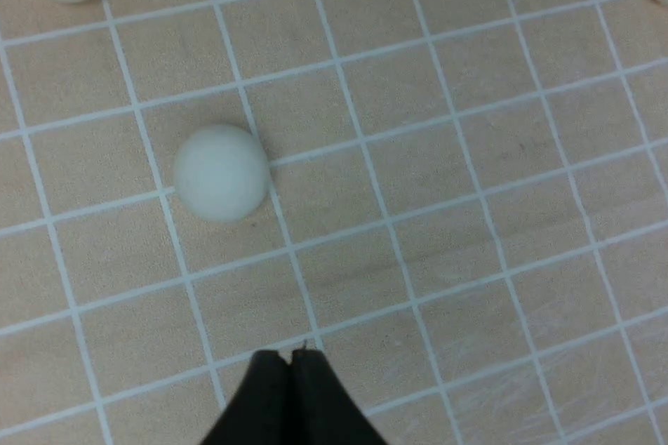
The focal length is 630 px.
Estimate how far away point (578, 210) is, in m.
0.309
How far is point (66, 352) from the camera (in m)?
0.260
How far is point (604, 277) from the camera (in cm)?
30.6
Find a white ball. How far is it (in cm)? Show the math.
Pixel: (219, 170)
Edge pixels: (222, 125), (222, 222)
Span in the image = 222 - 125 = 97 px
Actual span ~ 3.9 cm
Depth = focal length * actual span / span in the image = 630 * 3.9 / 97 = 25.3 cm
